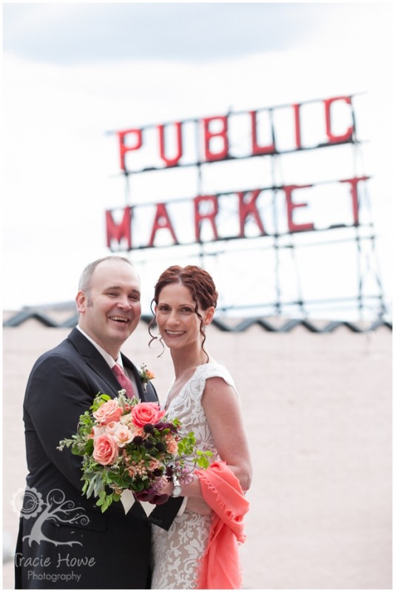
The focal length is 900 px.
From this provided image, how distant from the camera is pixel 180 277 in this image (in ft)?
14.5

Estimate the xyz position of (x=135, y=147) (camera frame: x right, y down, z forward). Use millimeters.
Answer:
(-1311, -3149, 19016)

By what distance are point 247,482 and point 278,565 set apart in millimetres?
9031

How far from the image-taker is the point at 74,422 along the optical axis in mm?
4172

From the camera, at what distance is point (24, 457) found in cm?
1047

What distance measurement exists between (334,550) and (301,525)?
785 mm

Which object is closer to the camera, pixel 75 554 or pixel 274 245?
pixel 75 554

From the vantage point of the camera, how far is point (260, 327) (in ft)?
42.4

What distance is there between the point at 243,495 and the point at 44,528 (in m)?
0.99

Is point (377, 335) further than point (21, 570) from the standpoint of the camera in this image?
Yes

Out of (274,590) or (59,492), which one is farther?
(274,590)

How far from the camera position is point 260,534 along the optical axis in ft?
41.4

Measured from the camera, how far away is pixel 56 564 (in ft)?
14.0

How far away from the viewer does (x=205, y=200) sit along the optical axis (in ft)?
57.8

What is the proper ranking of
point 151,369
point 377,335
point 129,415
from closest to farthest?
point 129,415
point 151,369
point 377,335

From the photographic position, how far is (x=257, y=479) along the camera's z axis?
12.7 m

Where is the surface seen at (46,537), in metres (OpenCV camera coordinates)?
(-0.73, 1.17, 4.34)

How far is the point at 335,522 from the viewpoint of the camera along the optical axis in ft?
44.2

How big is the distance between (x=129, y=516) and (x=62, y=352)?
86cm

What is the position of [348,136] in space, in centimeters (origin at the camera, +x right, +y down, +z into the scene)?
(285, -302, 1698)

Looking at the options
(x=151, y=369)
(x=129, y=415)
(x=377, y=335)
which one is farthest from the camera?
(x=377, y=335)

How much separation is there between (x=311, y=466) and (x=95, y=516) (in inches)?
367

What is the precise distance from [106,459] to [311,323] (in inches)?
388
